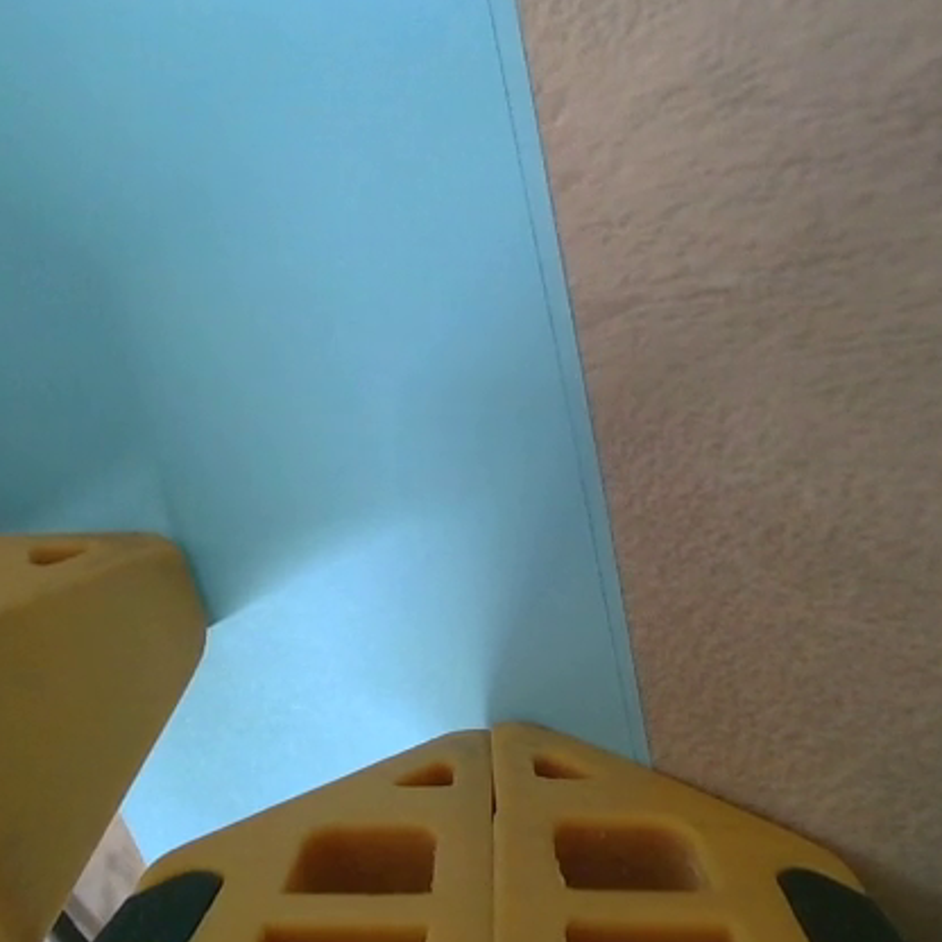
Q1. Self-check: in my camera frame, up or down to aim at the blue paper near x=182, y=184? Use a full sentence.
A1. The gripper, to aim squarely at the blue paper near x=182, y=184, must move in the image up.

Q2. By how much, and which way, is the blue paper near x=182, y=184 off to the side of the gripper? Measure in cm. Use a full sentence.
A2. I need to move sideways to line up with the blue paper near x=182, y=184, and the move is 2.8 cm to the left.

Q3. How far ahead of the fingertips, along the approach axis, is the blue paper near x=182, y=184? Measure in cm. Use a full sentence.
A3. The approach-axis offset between the TCP and the blue paper near x=182, y=184 is 1.0 cm.

